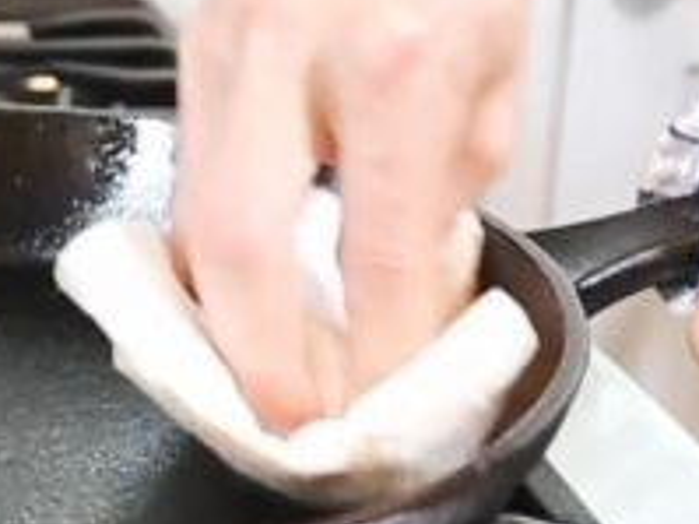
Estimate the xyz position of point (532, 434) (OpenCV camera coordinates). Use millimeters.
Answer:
(31, 30, 360)

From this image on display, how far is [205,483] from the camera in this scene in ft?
1.49

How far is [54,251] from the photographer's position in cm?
59

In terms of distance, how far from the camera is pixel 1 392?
508mm

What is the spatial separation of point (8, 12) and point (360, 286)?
61 cm

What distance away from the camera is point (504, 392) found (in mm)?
416

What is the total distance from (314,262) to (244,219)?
6 centimetres

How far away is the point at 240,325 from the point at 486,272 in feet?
0.25

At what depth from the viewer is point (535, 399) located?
0.40 meters

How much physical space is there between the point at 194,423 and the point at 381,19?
0.09 meters

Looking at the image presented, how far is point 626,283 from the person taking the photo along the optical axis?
19.9 inches

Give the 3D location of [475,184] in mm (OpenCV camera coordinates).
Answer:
(26, -16, 431)

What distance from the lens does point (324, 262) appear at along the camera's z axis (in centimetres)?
46

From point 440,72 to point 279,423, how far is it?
0.08 m

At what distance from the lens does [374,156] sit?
40 centimetres

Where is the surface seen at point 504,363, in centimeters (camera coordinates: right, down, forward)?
(3, 2, 42)

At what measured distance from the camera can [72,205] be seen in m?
0.59

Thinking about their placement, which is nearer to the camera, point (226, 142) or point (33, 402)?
point (226, 142)

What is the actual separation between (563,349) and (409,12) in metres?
0.07

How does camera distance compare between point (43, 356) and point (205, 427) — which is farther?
point (43, 356)
